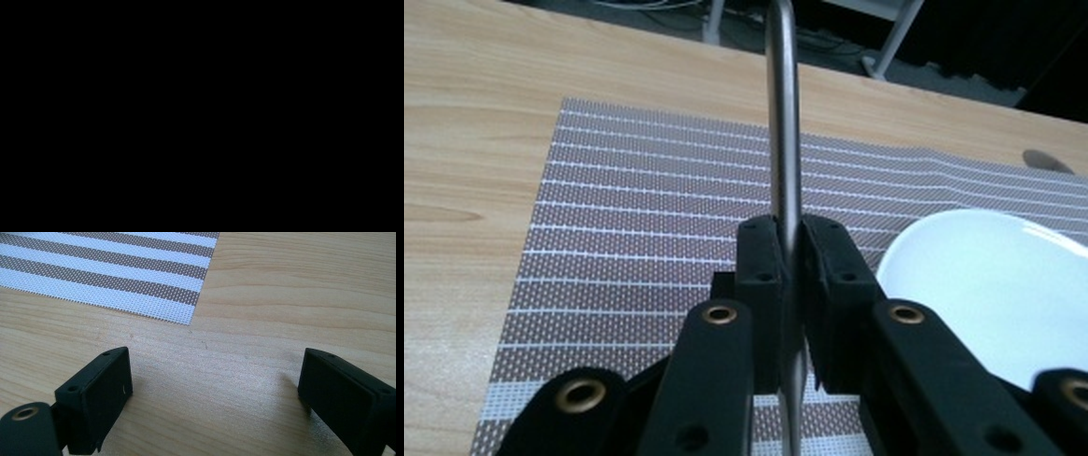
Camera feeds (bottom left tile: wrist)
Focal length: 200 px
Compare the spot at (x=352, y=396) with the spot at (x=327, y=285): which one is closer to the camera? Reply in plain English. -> When the spot at (x=352, y=396) and the spot at (x=327, y=285) are compared by distance to the camera, the closer is the spot at (x=352, y=396).
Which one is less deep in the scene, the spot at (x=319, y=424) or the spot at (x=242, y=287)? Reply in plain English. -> Between the spot at (x=242, y=287) and the spot at (x=319, y=424), the nearer to the camera turns out to be the spot at (x=319, y=424).
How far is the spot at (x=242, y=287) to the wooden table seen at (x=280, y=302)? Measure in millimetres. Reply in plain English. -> The spot at (x=242, y=287) and the wooden table seen at (x=280, y=302) are 26 millimeters apart.
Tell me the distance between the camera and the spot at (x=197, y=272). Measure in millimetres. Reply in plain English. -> The range from the camera to the spot at (x=197, y=272) is 140 millimeters.
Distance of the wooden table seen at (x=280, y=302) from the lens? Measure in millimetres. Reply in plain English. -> From the viewpoint of this photo, the wooden table seen at (x=280, y=302) is 128 millimeters away.
